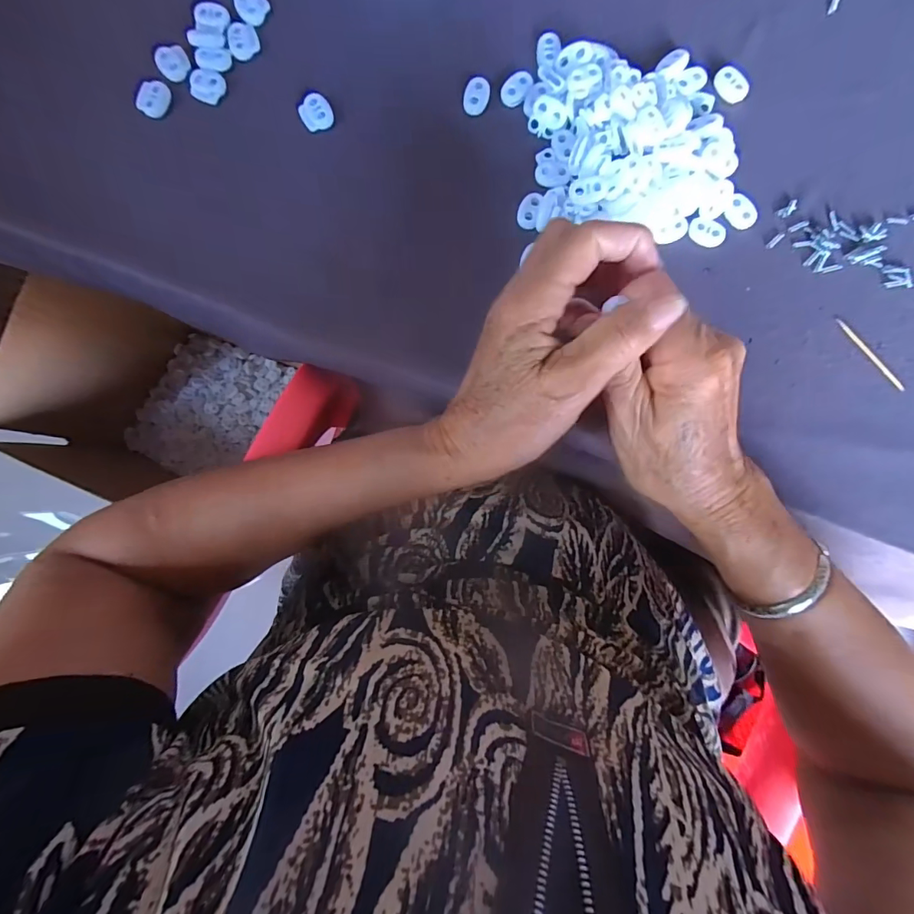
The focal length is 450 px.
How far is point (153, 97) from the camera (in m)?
0.294
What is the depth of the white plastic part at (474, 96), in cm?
29.2
